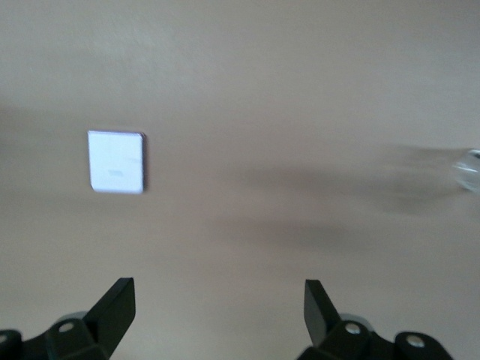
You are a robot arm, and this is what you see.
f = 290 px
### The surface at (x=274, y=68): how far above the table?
0.0 centimeters

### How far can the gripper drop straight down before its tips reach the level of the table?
27.7 centimeters

